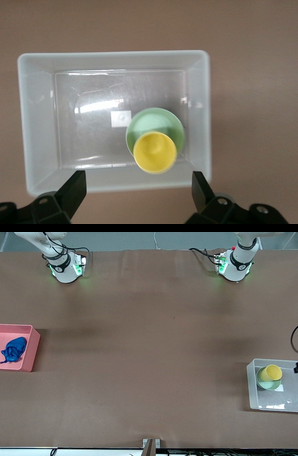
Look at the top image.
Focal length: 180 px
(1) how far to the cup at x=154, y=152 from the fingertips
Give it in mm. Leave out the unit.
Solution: 202
